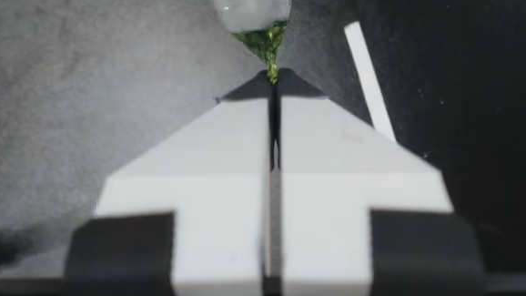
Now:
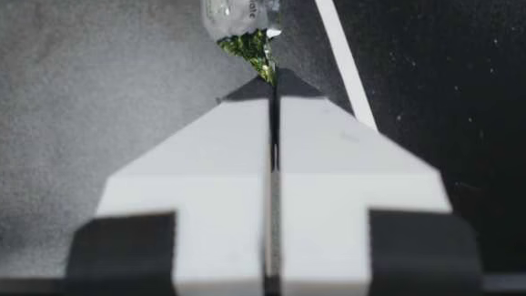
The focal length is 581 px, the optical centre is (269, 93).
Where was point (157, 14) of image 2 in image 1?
[185, 36]
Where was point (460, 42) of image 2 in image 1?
[489, 83]
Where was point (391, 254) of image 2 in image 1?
on the gripper
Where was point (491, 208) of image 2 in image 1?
[514, 249]
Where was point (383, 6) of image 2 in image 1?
[413, 43]
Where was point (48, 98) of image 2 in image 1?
[74, 115]
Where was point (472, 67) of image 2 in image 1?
[501, 109]
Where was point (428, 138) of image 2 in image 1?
[453, 177]
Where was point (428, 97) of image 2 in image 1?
[455, 137]
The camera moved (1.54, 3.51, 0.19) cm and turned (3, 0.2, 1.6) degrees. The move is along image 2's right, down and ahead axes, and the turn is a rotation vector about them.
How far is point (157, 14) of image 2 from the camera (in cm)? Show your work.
Match in image 1: (185, 36)
Lens distortion: small
With the camera's turn undone = (185, 36) rotated by (-3, -0.2, -1.6) degrees = (182, 69)
Disparity in y = 69 - 14 = 55 px
Pixels from centre = 69 - 93 = -24 px
Depth = (focal length · move down - pixels from centre · move ahead) / disparity = (581 · 3.51 - (-24) · 0.19) / 55 = (2039.31 - (-4.56)) / 55 = 2043.87 / 55 = 37.2 cm
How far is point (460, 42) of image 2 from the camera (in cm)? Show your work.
Match in image 1: (489, 83)
Lens distortion: small
With the camera's turn undone = (489, 83) rotated by (-3, -0.2, -1.6) degrees = (487, 107)
Disparity in y = 107 - 42 = 65 px
Pixels from centre = 107 - 93 = 14 px
Depth = (focal length · move down - pixels from centre · move ahead) / disparity = (581 · 3.51 - 14 · 0.19) / 65 = (2039.31 - 2.66) / 65 = 2036.65 / 65 = 31.3 cm
